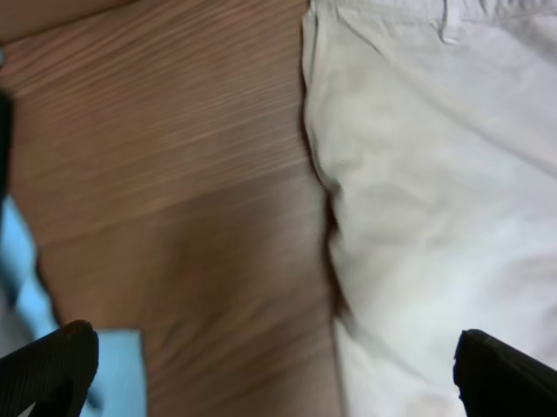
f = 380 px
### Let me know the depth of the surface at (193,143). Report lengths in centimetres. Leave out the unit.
30.0

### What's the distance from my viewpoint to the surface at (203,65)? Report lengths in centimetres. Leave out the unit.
30.1

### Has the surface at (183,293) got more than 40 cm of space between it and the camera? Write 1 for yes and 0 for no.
0

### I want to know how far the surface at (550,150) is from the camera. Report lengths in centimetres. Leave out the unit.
28.9

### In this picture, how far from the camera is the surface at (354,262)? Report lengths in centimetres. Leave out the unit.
29.3

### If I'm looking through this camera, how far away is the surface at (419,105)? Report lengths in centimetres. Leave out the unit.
29.4

